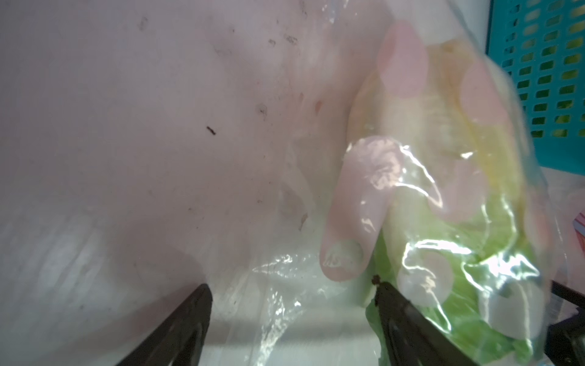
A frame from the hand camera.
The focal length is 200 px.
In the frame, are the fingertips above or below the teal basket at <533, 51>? Below.
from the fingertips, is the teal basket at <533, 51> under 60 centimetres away Yep.
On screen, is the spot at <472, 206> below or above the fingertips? Above.
